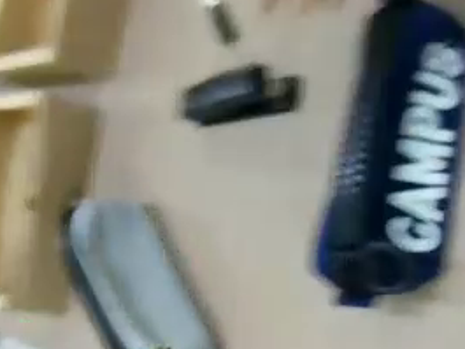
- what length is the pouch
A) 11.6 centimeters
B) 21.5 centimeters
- B)
